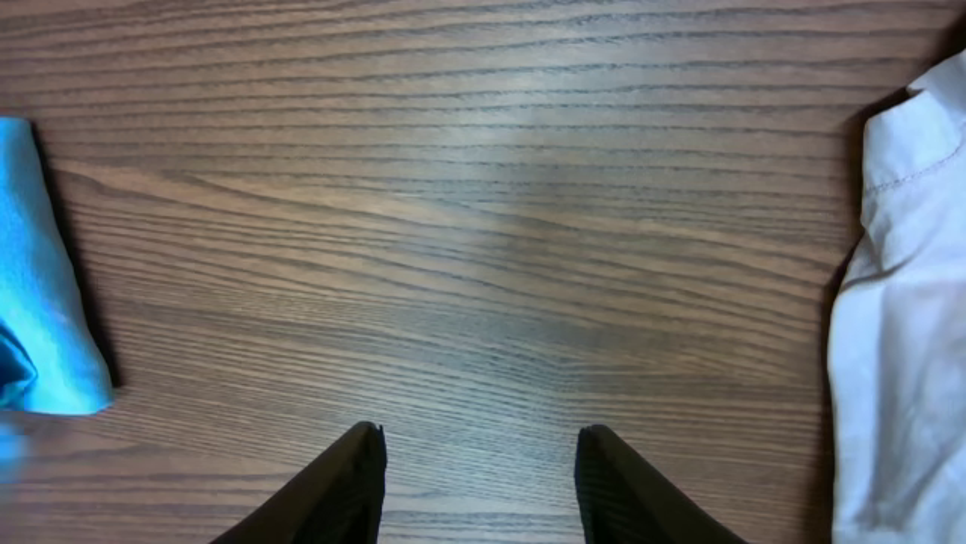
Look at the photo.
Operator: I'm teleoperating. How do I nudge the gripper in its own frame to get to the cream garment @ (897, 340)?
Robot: It's 17.9 centimeters right, 4.3 centimeters down and 10.6 centimeters forward.
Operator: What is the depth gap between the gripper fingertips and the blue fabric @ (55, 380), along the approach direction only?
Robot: Around 13.4 centimeters to go.
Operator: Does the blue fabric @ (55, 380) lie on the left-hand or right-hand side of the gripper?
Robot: left
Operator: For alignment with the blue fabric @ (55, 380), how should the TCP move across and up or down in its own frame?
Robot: In the gripper's own frame, pointing the fingers straight at the blue fabric @ (55, 380) calls for a shift of 22.4 centimeters left and 8.7 centimeters down.
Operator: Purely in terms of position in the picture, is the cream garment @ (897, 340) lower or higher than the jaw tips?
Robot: The cream garment @ (897, 340) is higher in the picture.
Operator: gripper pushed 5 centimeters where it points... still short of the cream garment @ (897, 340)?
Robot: yes
